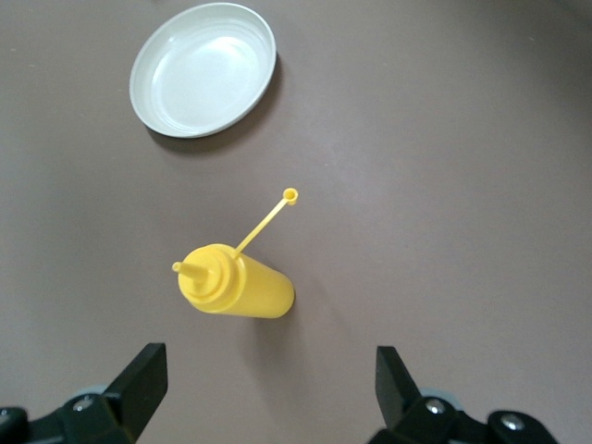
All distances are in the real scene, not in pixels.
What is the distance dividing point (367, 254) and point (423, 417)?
0.264 metres

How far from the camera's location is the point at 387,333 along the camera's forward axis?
0.335m

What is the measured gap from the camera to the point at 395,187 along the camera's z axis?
0.372 meters

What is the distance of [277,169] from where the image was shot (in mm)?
410

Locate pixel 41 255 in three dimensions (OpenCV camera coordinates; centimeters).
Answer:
(-32.9, 4.1, 45.4)

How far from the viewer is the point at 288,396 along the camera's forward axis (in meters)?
0.339

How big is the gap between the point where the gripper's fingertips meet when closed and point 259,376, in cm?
20.9

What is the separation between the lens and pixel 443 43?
1.332 ft

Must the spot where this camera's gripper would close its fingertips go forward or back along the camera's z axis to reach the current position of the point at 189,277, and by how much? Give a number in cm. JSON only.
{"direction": "forward", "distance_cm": 5.3}

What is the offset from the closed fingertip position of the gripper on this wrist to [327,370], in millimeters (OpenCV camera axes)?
(39, 79, 174)

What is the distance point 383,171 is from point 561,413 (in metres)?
0.259

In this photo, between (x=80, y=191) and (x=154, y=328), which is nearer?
(x=154, y=328)

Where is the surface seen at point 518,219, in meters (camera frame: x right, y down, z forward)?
(0.208, -0.004, 0.336)

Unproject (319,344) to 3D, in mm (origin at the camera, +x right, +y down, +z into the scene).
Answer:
(20, 117, 346)

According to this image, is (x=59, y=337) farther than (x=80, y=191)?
No

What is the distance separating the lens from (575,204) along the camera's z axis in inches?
12.91

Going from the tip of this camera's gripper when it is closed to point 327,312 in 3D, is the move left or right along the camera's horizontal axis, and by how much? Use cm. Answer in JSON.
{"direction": "right", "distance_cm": 4.0}

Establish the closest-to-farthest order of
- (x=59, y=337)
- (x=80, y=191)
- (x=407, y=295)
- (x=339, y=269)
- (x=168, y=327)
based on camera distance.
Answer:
(x=407, y=295) < (x=339, y=269) < (x=168, y=327) < (x=59, y=337) < (x=80, y=191)

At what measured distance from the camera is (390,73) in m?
0.411

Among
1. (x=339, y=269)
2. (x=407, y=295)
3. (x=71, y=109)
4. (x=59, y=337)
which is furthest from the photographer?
(x=71, y=109)

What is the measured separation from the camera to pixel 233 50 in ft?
1.523

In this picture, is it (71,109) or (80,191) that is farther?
(71,109)

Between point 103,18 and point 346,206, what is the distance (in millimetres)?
498

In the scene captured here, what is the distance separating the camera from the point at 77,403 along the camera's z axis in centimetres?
10.6

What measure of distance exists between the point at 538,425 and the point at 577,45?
42.9 cm

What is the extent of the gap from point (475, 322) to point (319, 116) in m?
0.271

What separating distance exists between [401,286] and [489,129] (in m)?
0.186
